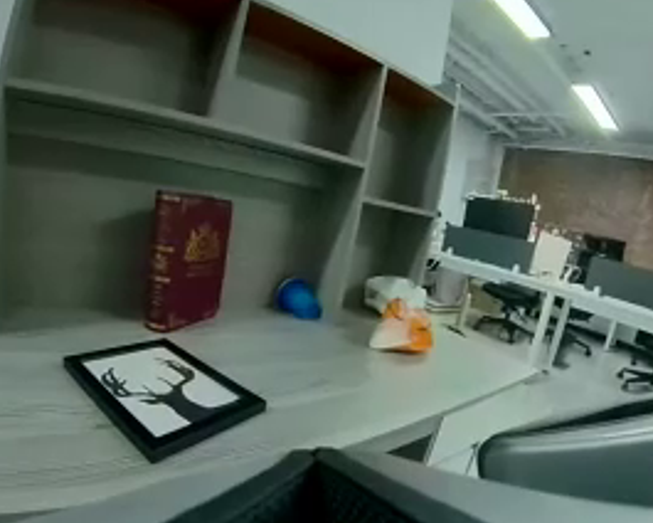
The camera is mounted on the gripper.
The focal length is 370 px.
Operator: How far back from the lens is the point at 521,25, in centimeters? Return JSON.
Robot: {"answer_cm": 208.1}
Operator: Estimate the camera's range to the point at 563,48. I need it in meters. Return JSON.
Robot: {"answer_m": 2.788}
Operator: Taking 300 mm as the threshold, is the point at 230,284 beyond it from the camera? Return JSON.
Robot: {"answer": true}
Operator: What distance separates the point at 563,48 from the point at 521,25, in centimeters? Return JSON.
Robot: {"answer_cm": 114.9}
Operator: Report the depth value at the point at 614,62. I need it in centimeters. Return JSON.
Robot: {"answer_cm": 270.4}
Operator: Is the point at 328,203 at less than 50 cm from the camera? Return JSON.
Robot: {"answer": false}
